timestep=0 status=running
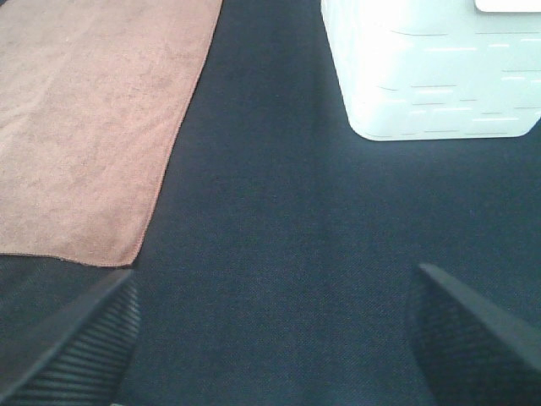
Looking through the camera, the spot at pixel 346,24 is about 45.5 cm away.
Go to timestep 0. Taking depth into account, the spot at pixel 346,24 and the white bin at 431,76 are 12.2 cm apart.
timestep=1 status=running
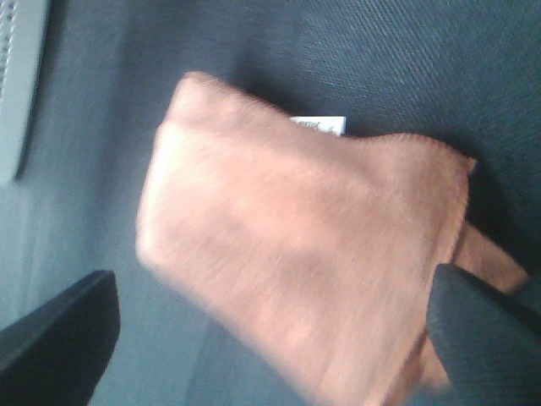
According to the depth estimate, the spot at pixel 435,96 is 18.2 cm from the camera.
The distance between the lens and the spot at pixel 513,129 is 16.3 cm.
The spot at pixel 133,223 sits 33.2 cm from the camera.
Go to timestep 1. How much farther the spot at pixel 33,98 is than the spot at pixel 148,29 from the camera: 13.9 cm.
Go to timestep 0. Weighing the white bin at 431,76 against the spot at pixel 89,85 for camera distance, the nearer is the white bin at 431,76.
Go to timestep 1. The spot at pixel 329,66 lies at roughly 21.6 cm from the camera.
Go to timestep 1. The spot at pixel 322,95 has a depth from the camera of 21.9 cm.
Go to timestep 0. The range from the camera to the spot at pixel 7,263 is 37.4 cm.
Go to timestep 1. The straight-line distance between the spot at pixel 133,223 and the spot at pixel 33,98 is 23.3 cm.
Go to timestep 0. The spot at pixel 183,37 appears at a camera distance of 59.3 cm.
